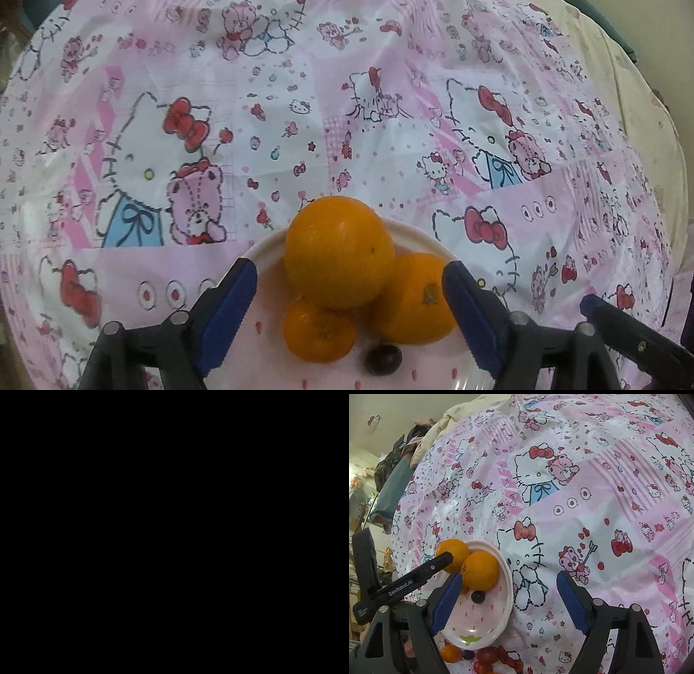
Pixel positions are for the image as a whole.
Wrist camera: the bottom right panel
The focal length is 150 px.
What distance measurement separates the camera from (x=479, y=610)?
0.223 m

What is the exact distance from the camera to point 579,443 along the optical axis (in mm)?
191

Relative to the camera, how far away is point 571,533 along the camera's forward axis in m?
0.178

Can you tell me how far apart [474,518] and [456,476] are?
0.616 ft

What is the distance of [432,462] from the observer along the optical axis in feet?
1.626

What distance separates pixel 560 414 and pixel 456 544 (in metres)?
0.362

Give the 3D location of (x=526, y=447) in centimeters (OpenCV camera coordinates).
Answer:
(1.4, -18.6, 27.6)

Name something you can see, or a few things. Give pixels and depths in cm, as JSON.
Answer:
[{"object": "cloth", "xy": [610, 524], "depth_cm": 15.5}]

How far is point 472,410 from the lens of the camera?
19.68 inches

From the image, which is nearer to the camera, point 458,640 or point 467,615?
point 458,640

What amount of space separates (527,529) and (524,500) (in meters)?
0.054

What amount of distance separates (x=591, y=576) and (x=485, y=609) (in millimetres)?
174

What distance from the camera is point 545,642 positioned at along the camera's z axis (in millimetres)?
146

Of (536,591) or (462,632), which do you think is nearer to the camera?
(536,591)

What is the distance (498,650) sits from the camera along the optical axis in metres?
0.177

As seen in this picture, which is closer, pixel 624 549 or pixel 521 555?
pixel 624 549

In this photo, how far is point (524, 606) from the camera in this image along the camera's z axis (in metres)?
0.182

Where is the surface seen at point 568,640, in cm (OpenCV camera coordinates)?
(5.9, 12.7, 13.5)
